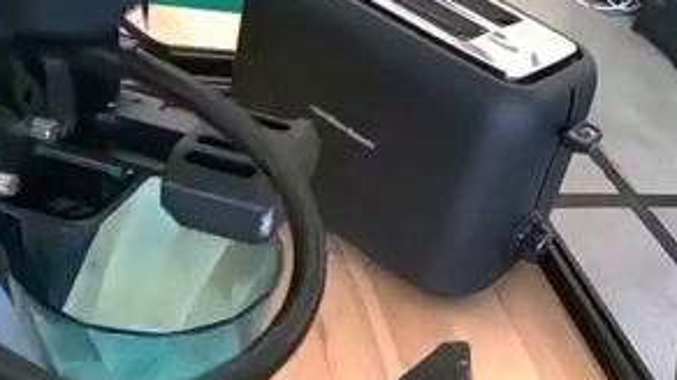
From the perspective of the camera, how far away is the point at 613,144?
2563 millimetres

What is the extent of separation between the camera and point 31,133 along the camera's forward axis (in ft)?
0.72

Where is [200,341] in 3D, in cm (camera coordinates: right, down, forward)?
(-4.2, 4.9, 24.9)

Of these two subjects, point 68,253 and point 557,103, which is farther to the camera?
point 557,103

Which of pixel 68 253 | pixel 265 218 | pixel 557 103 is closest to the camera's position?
pixel 265 218

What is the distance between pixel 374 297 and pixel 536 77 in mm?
189

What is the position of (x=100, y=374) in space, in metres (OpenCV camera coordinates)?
(-0.075, 0.060, 0.258)

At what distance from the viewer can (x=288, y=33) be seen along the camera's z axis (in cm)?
51.4

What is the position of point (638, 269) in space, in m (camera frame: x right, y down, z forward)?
(0.837, 0.220, 1.988)

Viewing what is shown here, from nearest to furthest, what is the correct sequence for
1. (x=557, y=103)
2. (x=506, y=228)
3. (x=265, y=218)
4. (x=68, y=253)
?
(x=265, y=218) → (x=68, y=253) → (x=557, y=103) → (x=506, y=228)

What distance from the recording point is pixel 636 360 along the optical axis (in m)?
0.49

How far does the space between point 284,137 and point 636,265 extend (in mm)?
1980

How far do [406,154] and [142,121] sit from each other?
0.880 feet

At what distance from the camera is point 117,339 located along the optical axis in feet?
0.80

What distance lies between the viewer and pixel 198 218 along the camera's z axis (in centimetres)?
22.8

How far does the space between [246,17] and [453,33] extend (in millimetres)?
145

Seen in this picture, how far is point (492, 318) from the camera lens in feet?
1.74

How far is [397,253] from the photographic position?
525 millimetres

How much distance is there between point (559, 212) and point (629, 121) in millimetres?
804

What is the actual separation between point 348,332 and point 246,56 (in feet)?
0.66

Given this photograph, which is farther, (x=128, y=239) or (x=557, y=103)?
(x=557, y=103)

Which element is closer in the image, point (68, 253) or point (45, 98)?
point (45, 98)

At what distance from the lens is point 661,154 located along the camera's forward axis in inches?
101.63
